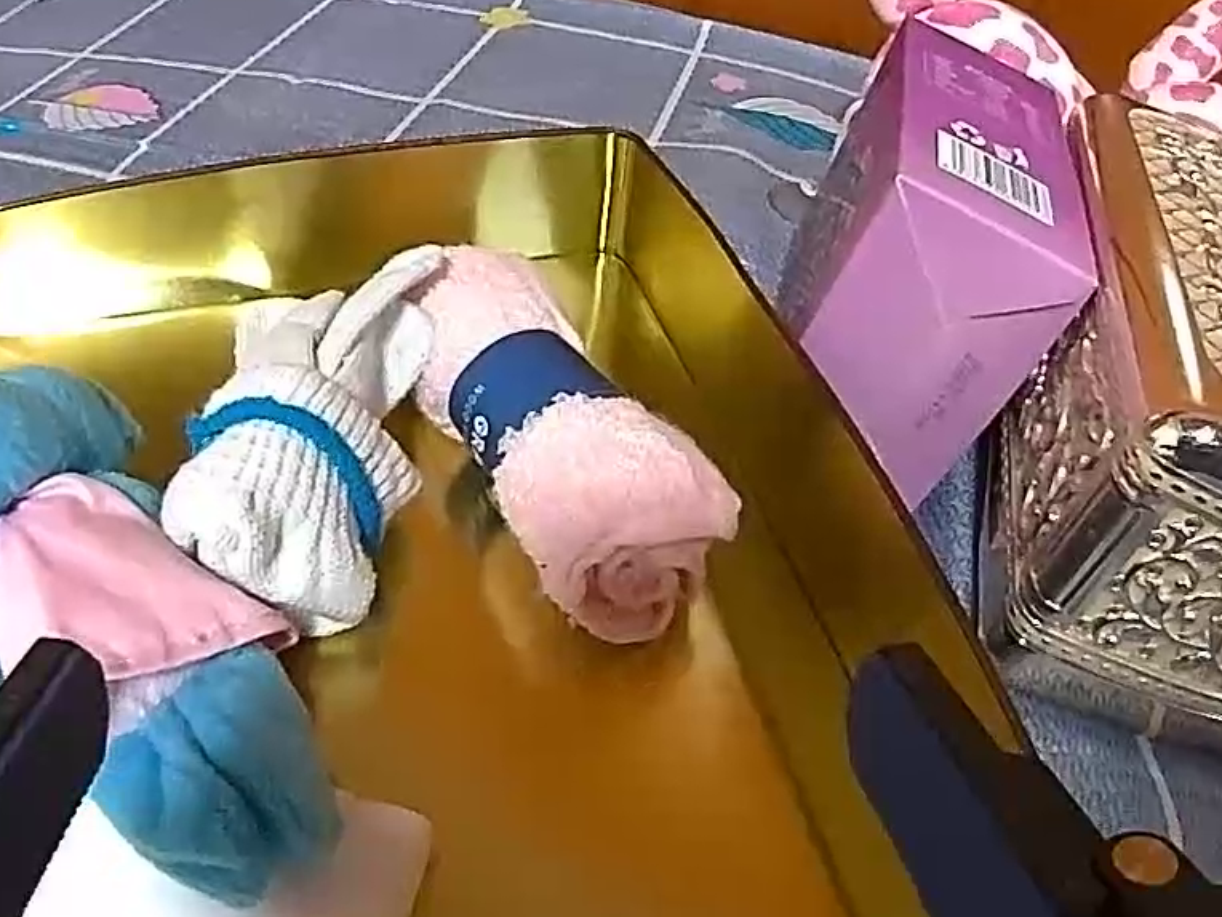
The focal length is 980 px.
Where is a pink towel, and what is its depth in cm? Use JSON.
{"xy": [611, 498], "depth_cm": 22.3}
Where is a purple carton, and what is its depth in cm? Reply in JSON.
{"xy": [941, 260], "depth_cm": 21.4}
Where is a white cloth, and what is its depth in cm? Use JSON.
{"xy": [256, 506], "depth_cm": 20.5}
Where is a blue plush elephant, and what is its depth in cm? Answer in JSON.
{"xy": [211, 788], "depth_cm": 15.8}
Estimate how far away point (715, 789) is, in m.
0.203
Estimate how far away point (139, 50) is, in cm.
49.3
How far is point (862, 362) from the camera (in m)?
0.239
